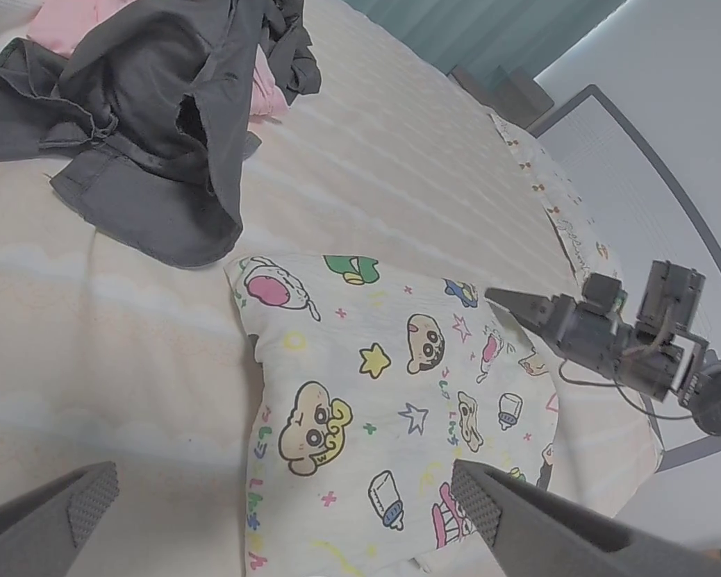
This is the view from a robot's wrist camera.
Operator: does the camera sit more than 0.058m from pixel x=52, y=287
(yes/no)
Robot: Yes.
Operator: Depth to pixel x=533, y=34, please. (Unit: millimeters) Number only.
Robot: 1524
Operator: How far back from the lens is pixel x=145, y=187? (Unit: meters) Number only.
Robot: 0.200
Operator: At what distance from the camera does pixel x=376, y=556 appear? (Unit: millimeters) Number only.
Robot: 164
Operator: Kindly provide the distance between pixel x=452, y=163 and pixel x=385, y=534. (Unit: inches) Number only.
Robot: 25.7
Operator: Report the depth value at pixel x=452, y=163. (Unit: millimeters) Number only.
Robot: 684
